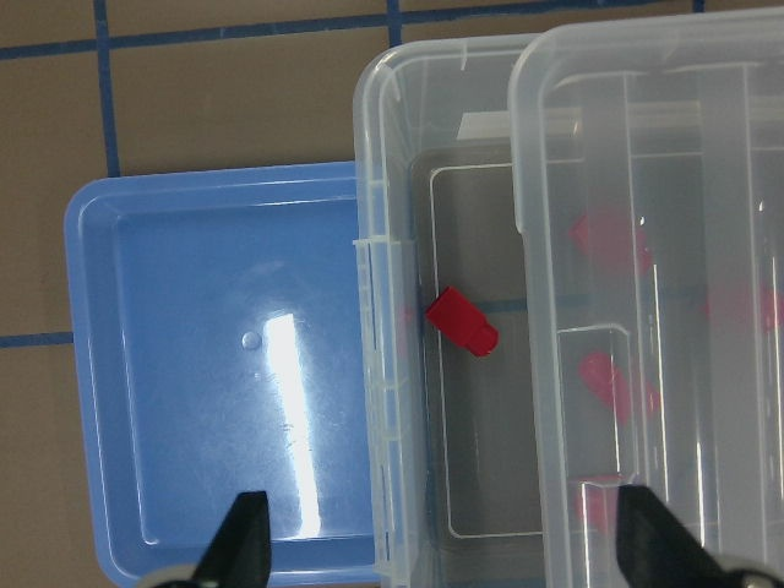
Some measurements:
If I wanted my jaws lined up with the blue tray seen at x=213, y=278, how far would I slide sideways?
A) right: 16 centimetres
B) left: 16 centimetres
B)
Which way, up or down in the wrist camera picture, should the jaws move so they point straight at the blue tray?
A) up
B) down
A)
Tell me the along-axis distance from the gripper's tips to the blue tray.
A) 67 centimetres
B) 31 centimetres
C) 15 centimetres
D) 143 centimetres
B)
